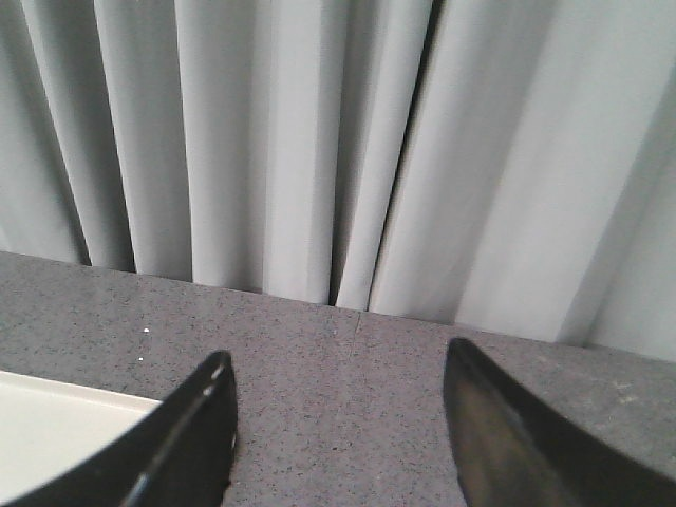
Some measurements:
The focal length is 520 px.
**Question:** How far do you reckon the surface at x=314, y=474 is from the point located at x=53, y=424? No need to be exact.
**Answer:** Approximately 251 mm.

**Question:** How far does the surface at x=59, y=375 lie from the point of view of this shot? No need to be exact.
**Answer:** Maybe 547 mm.

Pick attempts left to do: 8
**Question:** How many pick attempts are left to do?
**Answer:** There are 8 pick attempts left to do.

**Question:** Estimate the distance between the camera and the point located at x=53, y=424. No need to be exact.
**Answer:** 494 mm.

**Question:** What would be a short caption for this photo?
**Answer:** Grey curtain behind a speckled surface

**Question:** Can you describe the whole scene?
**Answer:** A light grey curtain hangs in vertical folds behind a dark grey speckled surface. A plain cream-coloured flat area shows at the lower left, and two blurry black gripper fingers reach in from the bottom.

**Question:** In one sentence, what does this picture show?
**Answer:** The picture shows a gripper's two dark fingers in front of a speckled grey surface, with a pleated grey curtain behind it and a pale flat area at the lower left.

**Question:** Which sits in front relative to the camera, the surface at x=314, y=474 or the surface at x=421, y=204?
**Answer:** The surface at x=314, y=474 sits closer.

